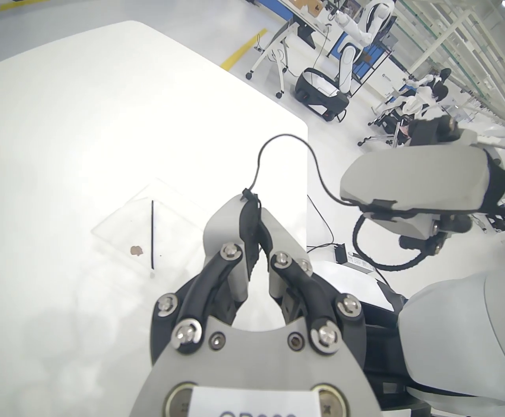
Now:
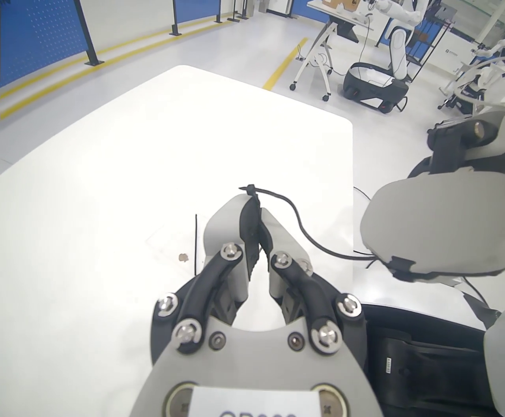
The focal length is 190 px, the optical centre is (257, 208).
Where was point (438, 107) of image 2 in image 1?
[368, 124]
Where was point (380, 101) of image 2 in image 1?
[325, 109]
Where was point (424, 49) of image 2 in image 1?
[365, 69]
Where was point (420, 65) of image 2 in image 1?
[360, 83]
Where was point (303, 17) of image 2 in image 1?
[266, 7]
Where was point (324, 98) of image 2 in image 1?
[277, 95]
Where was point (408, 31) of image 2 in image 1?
[358, 50]
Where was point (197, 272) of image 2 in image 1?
[155, 267]
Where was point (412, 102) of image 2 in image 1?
[349, 115]
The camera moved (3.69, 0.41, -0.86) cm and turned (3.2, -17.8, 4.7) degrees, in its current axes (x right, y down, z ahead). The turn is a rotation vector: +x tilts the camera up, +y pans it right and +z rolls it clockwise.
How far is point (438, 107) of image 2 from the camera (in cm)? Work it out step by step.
In image 1: (368, 124)
Lens distortion: too large to triangulate
Depth ≈ 262.8 cm
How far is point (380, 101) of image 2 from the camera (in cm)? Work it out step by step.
In image 1: (325, 109)
Lens distortion: too large to triangulate
Depth ≈ 212.5 cm
